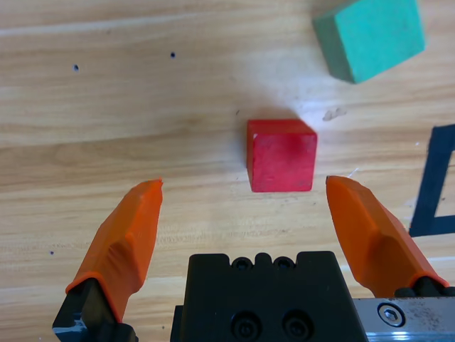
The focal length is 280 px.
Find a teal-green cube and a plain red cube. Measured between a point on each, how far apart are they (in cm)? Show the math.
Teal-green cube: at (367, 37), depth ≈ 14.8 cm
Plain red cube: at (280, 145), depth ≈ 17.2 cm
Offset across the image ≈ 7.0 cm
Depth offset = 17.2 - 14.8 = 2.4 cm
Distance = √(offset across the image² + depth offset²) = √(7.0² + 2.4²) = 7.4 cm
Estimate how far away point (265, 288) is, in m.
0.070
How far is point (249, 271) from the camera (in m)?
0.076
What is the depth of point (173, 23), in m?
0.180
